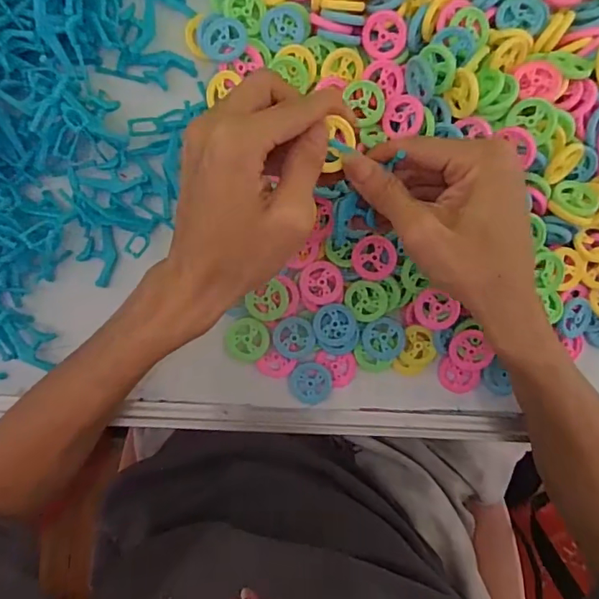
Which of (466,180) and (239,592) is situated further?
(239,592)

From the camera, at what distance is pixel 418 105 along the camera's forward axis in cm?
33.4

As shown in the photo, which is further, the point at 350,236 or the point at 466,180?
the point at 350,236

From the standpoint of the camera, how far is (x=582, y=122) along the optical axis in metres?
0.338

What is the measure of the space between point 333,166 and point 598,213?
194 millimetres

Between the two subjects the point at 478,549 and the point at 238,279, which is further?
the point at 478,549

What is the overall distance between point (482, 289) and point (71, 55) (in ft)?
0.939

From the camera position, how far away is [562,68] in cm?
33.4

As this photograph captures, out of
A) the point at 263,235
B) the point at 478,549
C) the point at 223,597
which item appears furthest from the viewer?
the point at 478,549

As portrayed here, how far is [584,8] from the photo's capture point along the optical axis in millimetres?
349

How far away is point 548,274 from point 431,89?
145 millimetres

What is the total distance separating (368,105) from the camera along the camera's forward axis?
1.126 ft

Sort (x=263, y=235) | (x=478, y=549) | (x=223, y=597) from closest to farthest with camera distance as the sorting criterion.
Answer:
1. (x=263, y=235)
2. (x=223, y=597)
3. (x=478, y=549)

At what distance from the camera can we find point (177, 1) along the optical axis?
1.120ft

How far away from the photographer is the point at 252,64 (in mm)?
343

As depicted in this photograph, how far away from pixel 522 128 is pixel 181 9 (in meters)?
0.238

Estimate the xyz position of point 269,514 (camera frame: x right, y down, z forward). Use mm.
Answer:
(-27, 195, 463)

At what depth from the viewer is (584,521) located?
13.25 inches

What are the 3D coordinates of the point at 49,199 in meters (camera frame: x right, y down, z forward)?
(-0.167, -0.067, 0.340)

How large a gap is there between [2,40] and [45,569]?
1.029 feet

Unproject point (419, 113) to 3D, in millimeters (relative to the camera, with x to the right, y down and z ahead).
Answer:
(79, -122, 334)

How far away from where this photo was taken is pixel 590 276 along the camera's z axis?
0.357m

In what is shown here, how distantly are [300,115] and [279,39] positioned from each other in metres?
0.122
